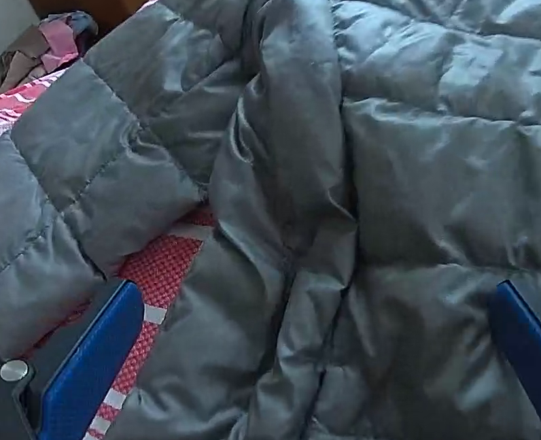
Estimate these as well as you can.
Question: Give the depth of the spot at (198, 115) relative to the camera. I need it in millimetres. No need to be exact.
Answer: around 191 mm

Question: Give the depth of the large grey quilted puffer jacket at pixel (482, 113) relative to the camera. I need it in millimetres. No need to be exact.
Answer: around 127 mm

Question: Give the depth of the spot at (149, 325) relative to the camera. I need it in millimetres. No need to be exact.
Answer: around 168 mm

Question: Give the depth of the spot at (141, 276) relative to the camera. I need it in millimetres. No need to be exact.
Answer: around 181 mm

